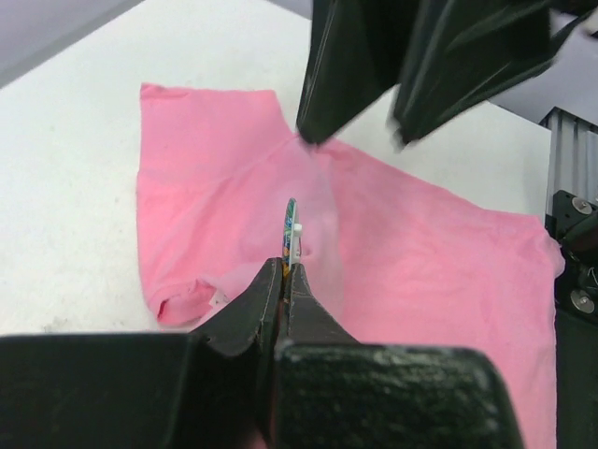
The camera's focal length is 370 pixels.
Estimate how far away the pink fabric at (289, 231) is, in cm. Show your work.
Actual size ≈ 49.5 cm
Endpoints: (137, 180), (552, 321)
Size in the image = √((552 - 137)² + (321 - 180)²) = 438 px
Depth = focal length × actual size / size in the image = 370 × 49.5 / 438 = 41.8 cm
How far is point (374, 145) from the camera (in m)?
0.52
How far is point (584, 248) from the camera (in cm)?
44.6
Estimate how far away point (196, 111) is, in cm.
48.4
